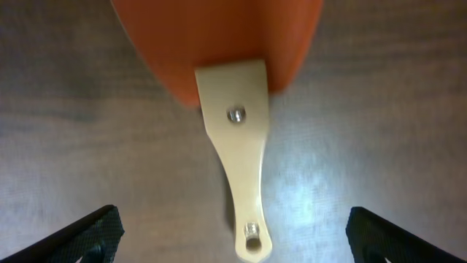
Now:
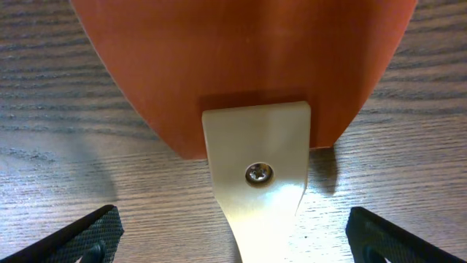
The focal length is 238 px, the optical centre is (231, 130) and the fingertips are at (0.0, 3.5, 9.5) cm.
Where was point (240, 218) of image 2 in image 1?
[225, 148]
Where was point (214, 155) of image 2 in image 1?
[204, 100]
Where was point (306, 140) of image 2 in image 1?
[265, 88]
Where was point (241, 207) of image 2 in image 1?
[225, 140]
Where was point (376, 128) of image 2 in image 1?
[322, 81]
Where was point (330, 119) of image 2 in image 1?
[281, 71]
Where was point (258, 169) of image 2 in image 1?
[236, 111]
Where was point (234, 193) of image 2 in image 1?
[220, 129]
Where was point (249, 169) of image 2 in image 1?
[229, 112]
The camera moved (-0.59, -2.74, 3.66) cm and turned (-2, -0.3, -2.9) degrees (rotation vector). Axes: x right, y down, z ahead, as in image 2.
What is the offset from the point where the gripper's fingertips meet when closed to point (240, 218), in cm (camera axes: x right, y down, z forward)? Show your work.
In image 1: (225, 148)
Lens distortion: small
With the camera's turn undone = (225, 148) rotated by (2, 0.3, 2.9) degrees = (226, 139)
Parallax in y = 139 - 218 = -79 px
Pixels from centre = 139 - 130 = 9 px
Depth = (focal length · move down - pixels from centre · move ahead) / parallax = (238 · (-2.74) - 9 · 3.66) / (-79) = (-652.12 - 32.94) / (-79) = -685.06 / (-79) = 8.7 cm
Right of the camera = (x - centre x) · depth / focal length = (240 - 231) · 8.7 / 238 = 0.3 cm
Down from the camera = (y - centre y) · depth / focal length = (218 - 130) · 8.7 / 238 = 3.2 cm
From the fingertips = (right, down, depth) - fingertips = (0.3, 3.2, 8.7) - (0.0, 3.5, 9.5) = (0.3, -0.3, -0.8) cm
Between the fingers? yes
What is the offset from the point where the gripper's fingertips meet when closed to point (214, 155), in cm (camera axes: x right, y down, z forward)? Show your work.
In image 1: (204, 100)
Lens distortion: small
With the camera's turn undone = (204, 100) rotated by (2, 0.3, 2.9) degrees = (207, 90)
Parallax in y = 90 - 155 = -65 px
Pixels from centre = 90 - 130 = -40 px
Depth = (focal length · move down - pixels from centre · move ahead) / parallax = (238 · (-2.74) - (-40) · 3.66) / (-65) = (-652.12 - (-146.4)) / (-65) = -505.72 / (-65) = 7.8 cm
Right of the camera = (x - centre x) · depth / focal length = (214 - 231) · 7.8 / 238 = -0.6 cm
Down from the camera = (y - centre y) · depth / focal length = (155 - 130) · 7.8 / 238 = 0.8 cm
From the fingertips = (right, down, depth) - fingertips = (-0.6, 0.8, 7.8) - (0.0, 3.5, 9.5) = (-0.6, -2.7, -1.7) cm
Between the fingers? no
